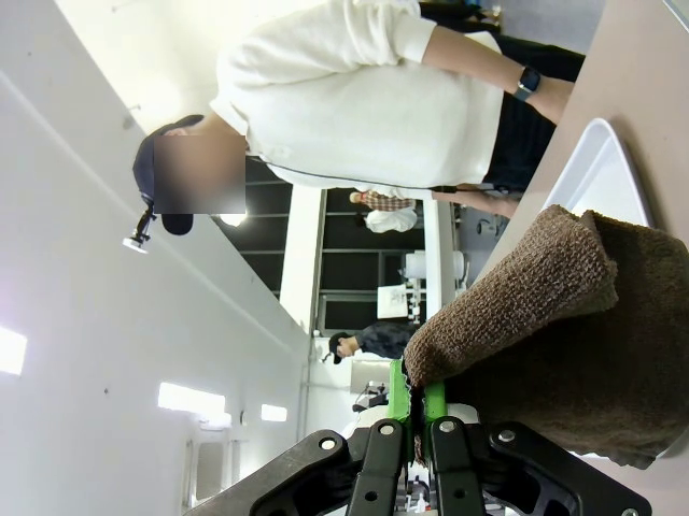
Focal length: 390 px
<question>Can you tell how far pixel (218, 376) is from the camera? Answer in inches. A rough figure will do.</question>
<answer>The depth is 128 in.</answer>
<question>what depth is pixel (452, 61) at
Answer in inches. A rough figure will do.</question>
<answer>Its depth is about 24 in.</answer>
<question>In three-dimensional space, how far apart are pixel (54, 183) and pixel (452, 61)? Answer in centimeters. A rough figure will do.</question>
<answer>It's about 193 cm.</answer>
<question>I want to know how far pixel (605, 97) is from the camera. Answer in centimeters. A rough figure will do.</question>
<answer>35 cm or so.</answer>
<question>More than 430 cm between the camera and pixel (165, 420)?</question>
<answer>No</answer>
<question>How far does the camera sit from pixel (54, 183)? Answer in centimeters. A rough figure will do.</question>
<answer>I'd estimate 161 cm.</answer>
